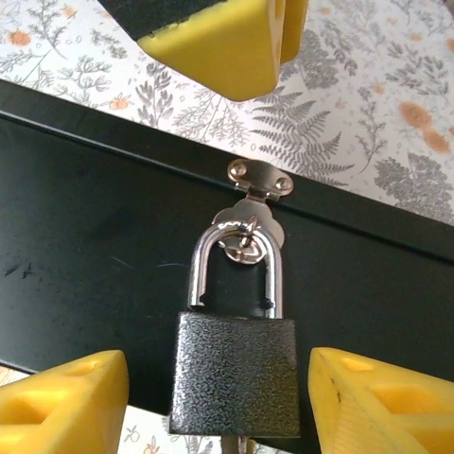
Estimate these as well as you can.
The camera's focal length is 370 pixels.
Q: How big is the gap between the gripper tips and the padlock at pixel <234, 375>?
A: About 0.2 in
